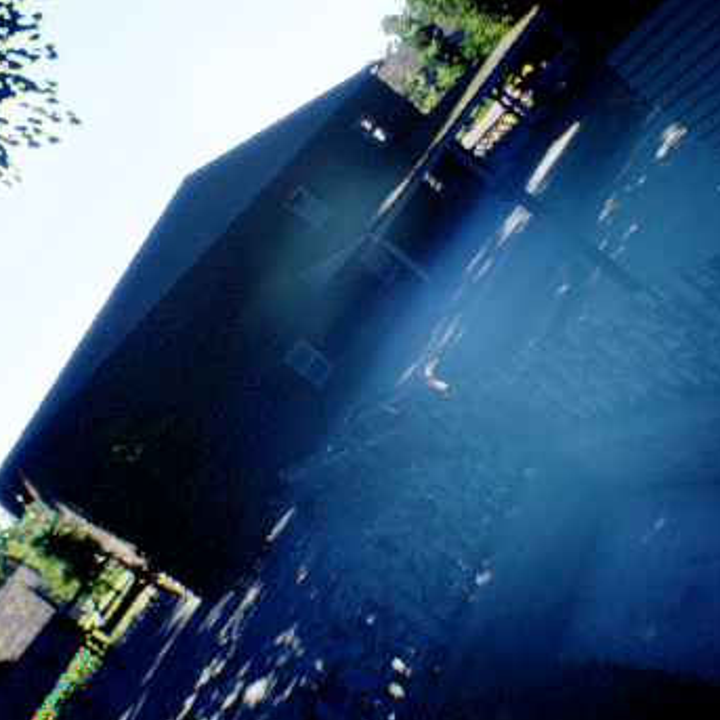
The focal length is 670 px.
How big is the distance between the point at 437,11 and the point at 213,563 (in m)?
25.0

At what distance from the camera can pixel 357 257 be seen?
25475 millimetres

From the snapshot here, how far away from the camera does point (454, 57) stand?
2276 inches

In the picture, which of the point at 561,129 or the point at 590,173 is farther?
the point at 590,173

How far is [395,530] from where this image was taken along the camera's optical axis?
24.4 feet

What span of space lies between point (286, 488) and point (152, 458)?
5.81 meters

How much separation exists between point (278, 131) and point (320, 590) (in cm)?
1865

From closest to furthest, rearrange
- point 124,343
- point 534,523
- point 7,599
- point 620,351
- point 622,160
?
point 620,351 → point 534,523 → point 622,160 → point 124,343 → point 7,599

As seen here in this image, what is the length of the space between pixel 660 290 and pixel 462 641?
4179mm

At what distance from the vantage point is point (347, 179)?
2624 centimetres

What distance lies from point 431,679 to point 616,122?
15.9 metres

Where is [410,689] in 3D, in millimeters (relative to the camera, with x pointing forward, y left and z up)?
(7083, -517, -3165)

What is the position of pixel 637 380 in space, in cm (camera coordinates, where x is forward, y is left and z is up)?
(637, -265, -18)

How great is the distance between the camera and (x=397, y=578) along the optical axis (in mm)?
7318

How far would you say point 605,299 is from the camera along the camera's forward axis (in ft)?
39.9

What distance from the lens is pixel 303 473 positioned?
50.2ft

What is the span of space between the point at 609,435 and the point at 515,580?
1.90 metres

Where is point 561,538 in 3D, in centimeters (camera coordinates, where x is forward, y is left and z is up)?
(799, -234, -201)

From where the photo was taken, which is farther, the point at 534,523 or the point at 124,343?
the point at 124,343

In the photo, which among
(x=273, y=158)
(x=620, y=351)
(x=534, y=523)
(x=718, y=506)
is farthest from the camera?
(x=273, y=158)

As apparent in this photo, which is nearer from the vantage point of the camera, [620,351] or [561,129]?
[620,351]

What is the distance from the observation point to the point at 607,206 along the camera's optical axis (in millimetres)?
15374

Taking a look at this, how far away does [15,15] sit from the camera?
1391 cm
